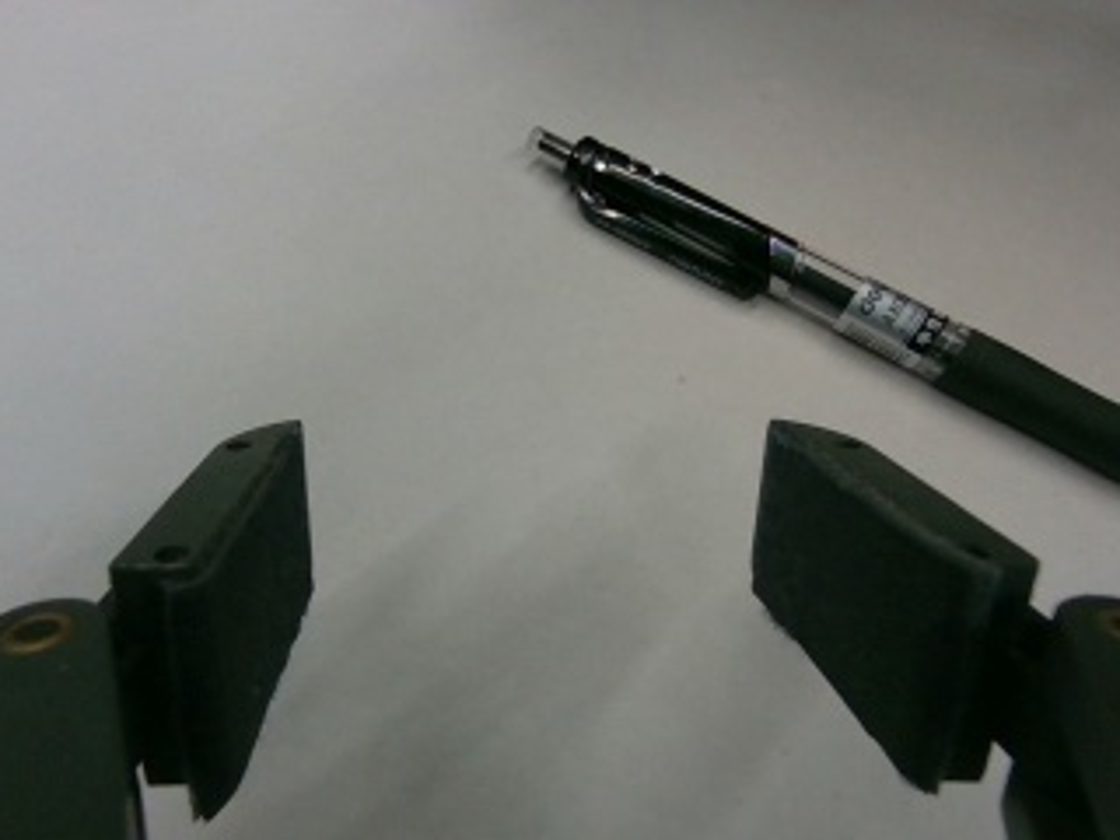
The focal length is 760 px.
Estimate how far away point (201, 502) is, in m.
0.077
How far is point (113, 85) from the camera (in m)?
0.187
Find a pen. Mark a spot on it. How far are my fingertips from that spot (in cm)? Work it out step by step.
Where the fingertips would meet: pixel (540, 471), depth ~ 11.4 cm
Pen: pixel (638, 204), depth ~ 16.0 cm
Ahead = object depth - fingertip depth = 16.0 - 11.4 = 4.6 cm
Right of the fingertips ~ 2.5 cm
Down from the fingertips ~ -5.3 cm
Total distance = sqrt(ahead**2 + right**2 + down**2) = sqrt(4.6**2 + 2.5**2 + (-5.3)**2) = 7.4 cm
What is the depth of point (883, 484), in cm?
7.9
